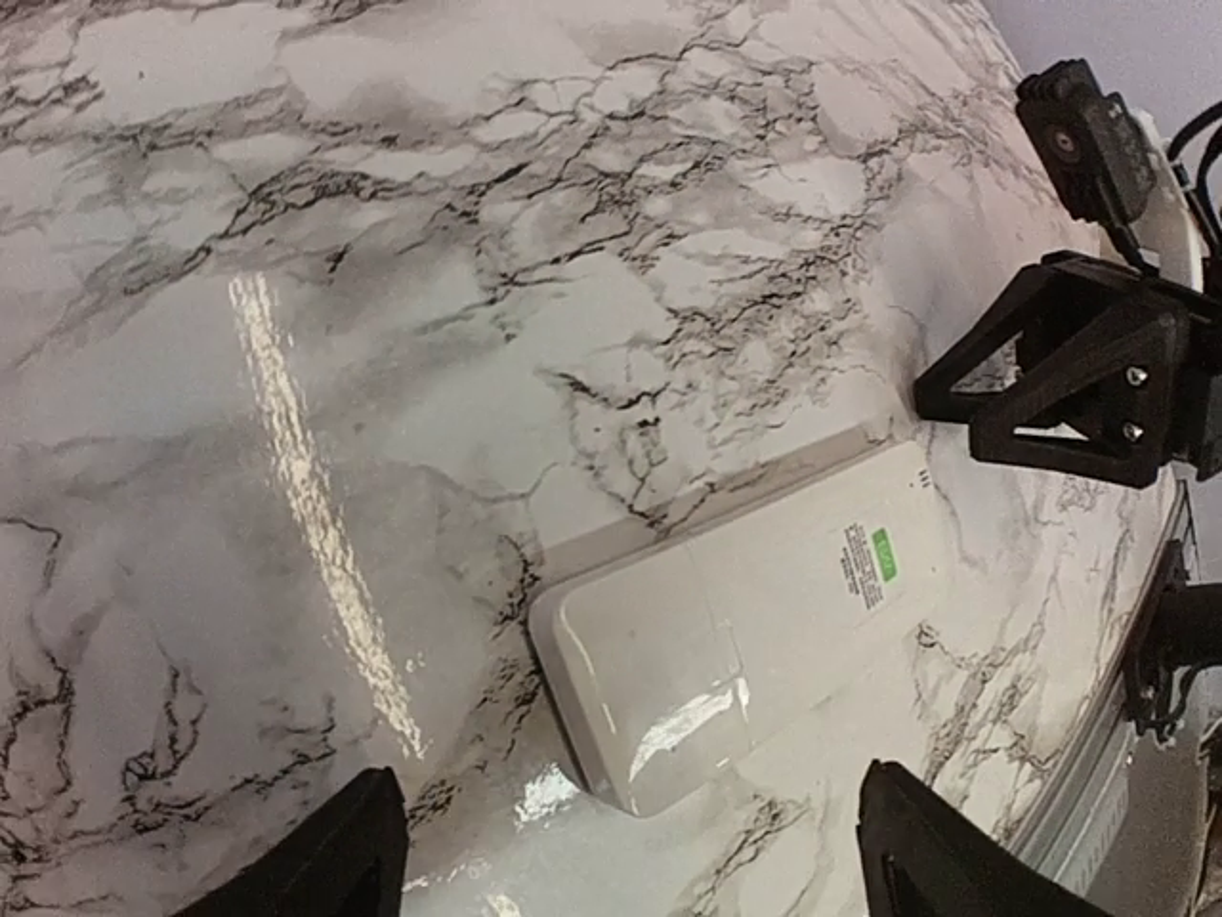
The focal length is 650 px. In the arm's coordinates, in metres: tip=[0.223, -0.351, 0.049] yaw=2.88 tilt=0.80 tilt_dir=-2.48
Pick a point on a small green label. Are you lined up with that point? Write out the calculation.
Small green label: pixel (881, 535)
Where the gripper would land if lowered vertically: (521, 750)
Error right in the picture: about 0.101 m
Error up in the picture: about 0.049 m
Picture right, in the arm's axes = (cos(yaw), sin(yaw)) = (cos(2.88), sin(2.88)) = (-0.966, 0.259)
Picture up, in the arm's axes = (-sin(yaw), cos(yaw)) = (-0.259, -0.966)
Move = error right * picture right + error up * picture up = 0.101 * (-0.966, 0.259) + 0.049 * (-0.259, -0.966) = (-0.110, -0.021) m
Target = tip + move = (0.223, -0.351) + (-0.110, -0.021) = (0.113, -0.372) m
Distance to move = sqrt((-0.110)^2 + (-0.021)^2) = 0.112 m
Lined up (within 0.02 m)? 0.112 >= 0.02, so no
